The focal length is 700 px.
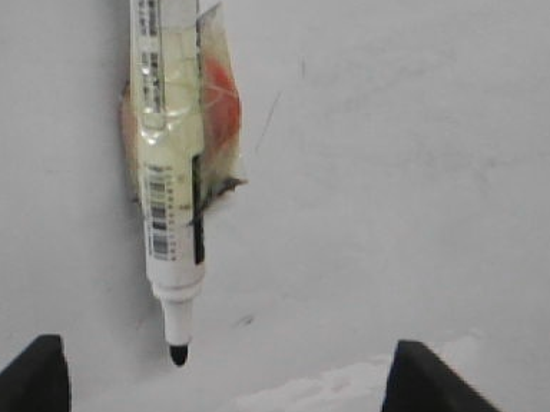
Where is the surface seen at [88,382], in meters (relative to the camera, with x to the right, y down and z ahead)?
(-0.052, 0.049, 0.194)

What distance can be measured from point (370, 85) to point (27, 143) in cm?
8.9

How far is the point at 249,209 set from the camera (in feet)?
0.623

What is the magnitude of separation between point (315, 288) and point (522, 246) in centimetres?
6.5

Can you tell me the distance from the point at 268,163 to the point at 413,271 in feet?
0.186

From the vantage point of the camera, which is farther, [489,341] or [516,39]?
[489,341]

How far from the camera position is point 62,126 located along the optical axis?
17.0cm

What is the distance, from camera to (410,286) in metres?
0.212

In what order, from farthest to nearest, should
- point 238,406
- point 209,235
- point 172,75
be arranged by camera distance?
point 238,406, point 209,235, point 172,75

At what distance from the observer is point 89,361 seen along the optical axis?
19.2 centimetres

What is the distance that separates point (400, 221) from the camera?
0.204 metres

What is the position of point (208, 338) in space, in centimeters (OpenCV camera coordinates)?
(-1.9, 3.7, 20.0)

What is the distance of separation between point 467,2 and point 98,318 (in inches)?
5.06

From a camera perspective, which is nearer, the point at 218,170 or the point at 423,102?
the point at 218,170

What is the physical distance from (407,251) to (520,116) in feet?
0.160

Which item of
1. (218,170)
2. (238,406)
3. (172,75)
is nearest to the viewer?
(172,75)

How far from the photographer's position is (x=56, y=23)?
0.531ft

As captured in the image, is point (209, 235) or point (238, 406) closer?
point (209, 235)

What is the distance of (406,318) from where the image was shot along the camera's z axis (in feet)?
0.707

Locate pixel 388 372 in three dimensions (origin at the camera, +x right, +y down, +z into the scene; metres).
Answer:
(0.017, 0.025, 0.109)

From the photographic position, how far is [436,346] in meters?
0.222

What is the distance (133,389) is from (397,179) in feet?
0.310

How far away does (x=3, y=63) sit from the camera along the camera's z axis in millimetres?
161
